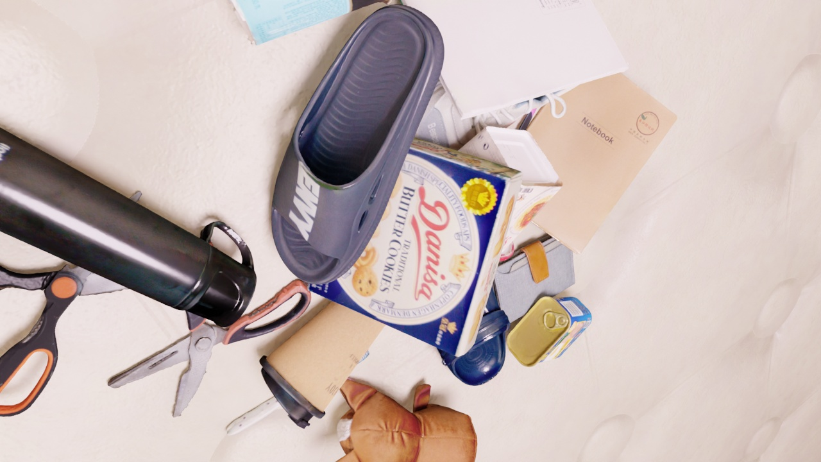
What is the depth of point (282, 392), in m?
0.688
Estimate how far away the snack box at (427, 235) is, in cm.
57.5
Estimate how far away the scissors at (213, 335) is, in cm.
60.7
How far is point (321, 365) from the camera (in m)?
0.600
